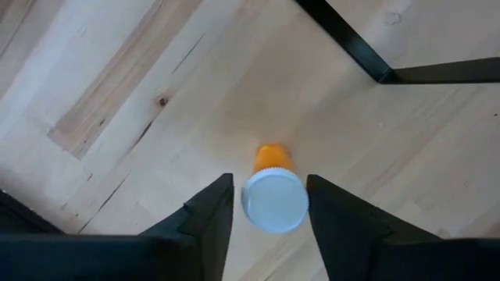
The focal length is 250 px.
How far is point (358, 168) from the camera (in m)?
0.15
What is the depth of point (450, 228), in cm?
16.4
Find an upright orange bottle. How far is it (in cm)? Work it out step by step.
Location: (273, 191)
Opposite edges: (242, 203), (298, 177)
Apparent size = sqrt((298 - 242)^2 + (203 - 177)^2) = 62 px
Actual size ≈ 2.4 cm
Distance = focal length * actual size / apparent size = 250 * 2.4 / 62 = 9.7 cm
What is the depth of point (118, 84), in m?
0.14
